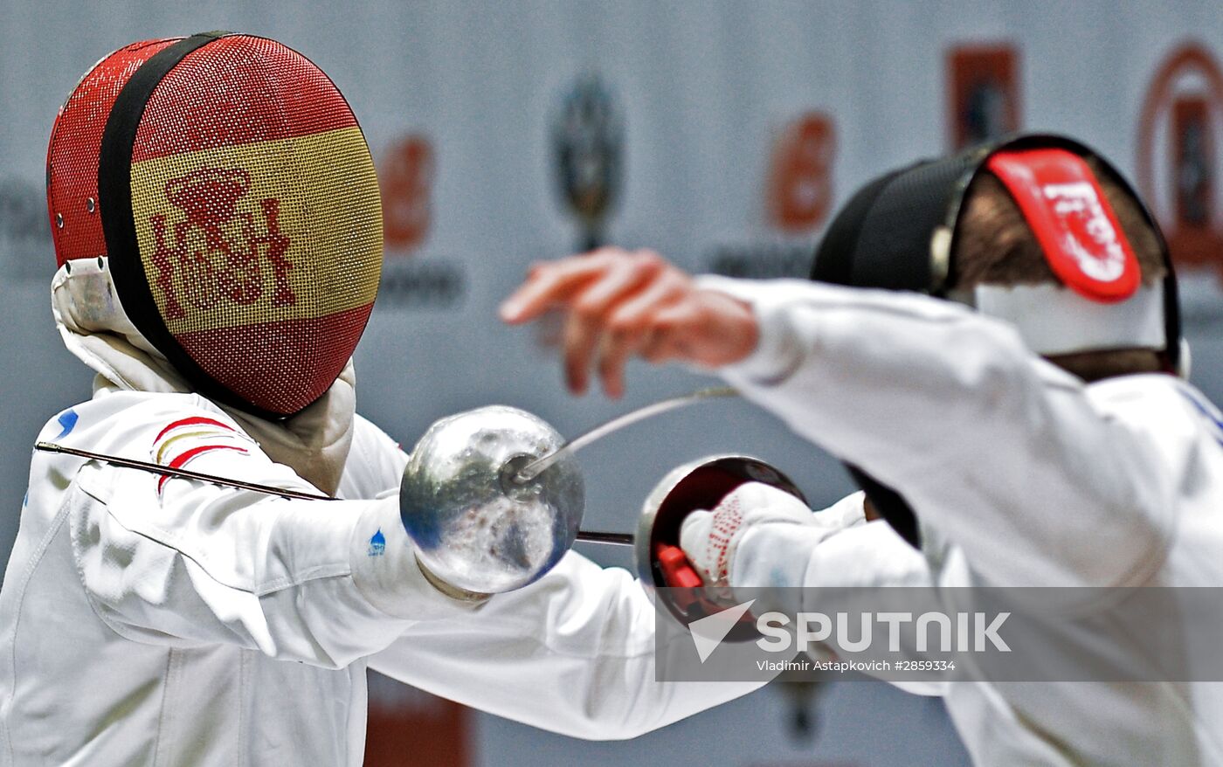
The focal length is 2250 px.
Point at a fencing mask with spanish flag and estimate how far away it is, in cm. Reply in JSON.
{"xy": [223, 211], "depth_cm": 182.9}
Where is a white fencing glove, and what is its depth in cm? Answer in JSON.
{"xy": [734, 525], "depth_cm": 157.1}
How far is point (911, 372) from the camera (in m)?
1.25
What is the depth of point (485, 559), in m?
1.51
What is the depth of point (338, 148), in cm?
191.3
